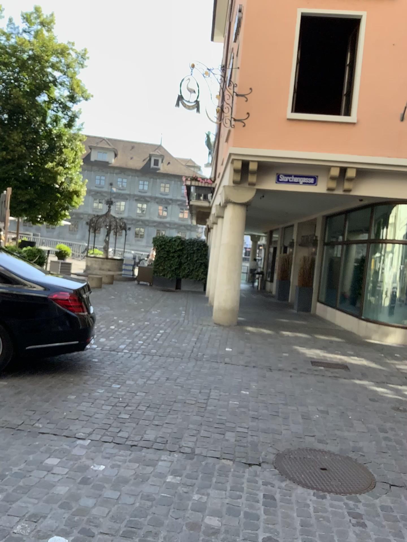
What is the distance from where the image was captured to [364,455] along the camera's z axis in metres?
3.67

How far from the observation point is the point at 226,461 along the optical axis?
3.32m

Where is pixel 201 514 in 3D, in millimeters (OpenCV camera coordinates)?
(-17, 1404, 2607)

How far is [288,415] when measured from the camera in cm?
436

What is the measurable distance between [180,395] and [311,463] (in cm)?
162

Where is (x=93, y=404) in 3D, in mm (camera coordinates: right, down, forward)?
(-1036, 1260, 4246)

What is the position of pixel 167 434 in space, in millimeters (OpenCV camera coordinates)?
(-301, 1344, 3713)

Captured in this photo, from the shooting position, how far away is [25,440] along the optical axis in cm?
339

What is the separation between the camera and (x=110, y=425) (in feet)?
12.4

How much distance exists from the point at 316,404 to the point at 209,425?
1322 millimetres

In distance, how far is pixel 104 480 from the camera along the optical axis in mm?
2887

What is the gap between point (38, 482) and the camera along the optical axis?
2.80 metres

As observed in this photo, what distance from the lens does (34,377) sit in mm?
4898

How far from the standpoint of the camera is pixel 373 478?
328cm
